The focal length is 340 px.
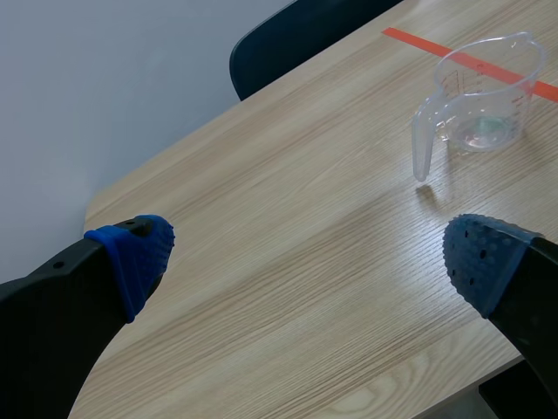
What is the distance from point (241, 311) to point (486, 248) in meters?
0.31

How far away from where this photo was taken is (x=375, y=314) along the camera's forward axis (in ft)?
1.01

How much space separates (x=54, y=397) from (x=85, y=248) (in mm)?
32

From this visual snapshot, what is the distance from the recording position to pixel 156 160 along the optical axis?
66.5 centimetres

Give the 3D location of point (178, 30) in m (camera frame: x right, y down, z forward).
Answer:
(-0.231, -0.414, 0.759)

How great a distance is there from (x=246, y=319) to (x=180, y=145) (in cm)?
42.0

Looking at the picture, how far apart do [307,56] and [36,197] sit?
1.859ft

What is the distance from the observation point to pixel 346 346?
11.84 inches

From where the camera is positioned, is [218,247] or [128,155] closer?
[218,247]

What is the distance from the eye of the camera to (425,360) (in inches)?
10.62

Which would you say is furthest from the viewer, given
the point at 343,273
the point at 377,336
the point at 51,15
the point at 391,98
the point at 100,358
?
the point at 51,15

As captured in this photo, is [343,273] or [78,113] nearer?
[343,273]

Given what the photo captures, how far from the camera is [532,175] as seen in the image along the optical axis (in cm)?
32.8

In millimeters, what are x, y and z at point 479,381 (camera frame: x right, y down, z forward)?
(145, 121, 248)

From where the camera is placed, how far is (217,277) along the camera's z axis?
414 mm

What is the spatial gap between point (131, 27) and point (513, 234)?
2.682ft

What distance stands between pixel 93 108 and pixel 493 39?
2.215 ft

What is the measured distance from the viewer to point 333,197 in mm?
418

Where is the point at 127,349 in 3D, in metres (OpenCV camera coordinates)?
(-0.181, 0.157, 0.399)

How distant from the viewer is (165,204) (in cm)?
55.6

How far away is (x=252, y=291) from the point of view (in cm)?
37.9

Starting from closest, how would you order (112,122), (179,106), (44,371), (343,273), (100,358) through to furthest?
(44,371) → (343,273) → (100,358) → (112,122) → (179,106)

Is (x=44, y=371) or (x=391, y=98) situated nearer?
(x=44, y=371)
